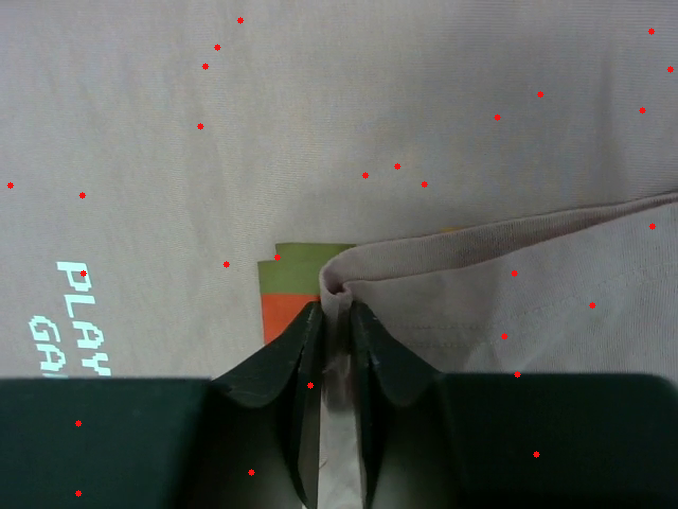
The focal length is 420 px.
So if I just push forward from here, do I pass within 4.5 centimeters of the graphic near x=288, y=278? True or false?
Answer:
True
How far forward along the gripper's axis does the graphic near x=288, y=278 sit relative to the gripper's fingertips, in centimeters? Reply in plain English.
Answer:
Still 1.0 centimeters.
